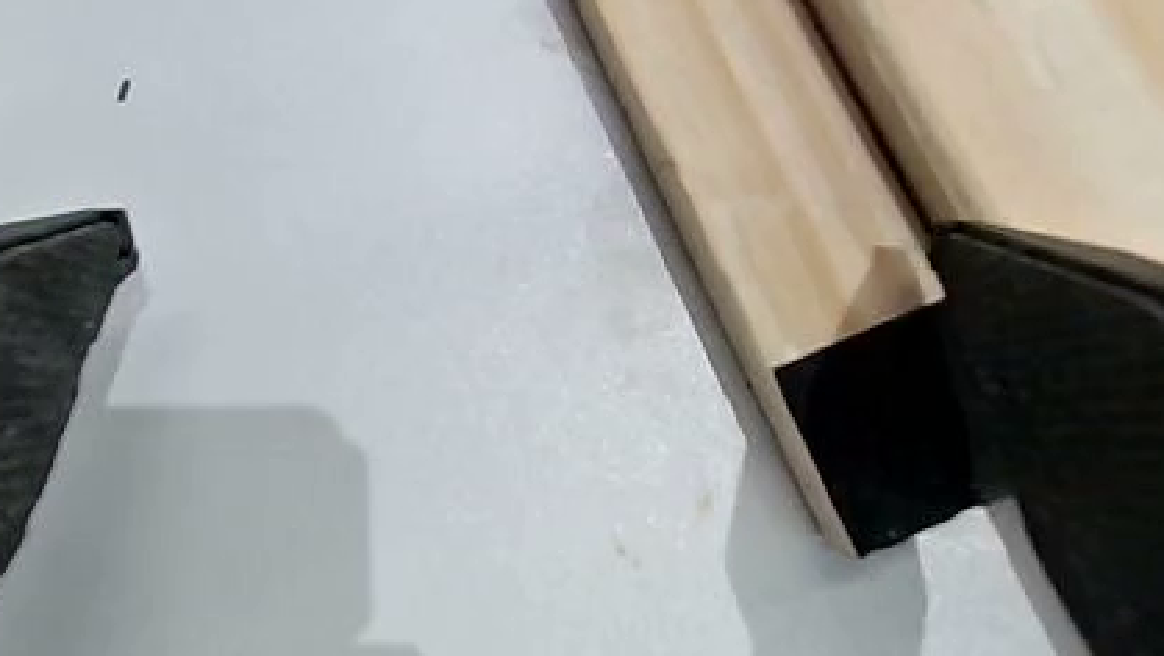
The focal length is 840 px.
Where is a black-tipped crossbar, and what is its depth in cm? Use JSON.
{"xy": [718, 84], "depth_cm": 10.8}
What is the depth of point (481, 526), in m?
0.10
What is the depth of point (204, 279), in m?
0.11
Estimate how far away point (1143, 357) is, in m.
0.07
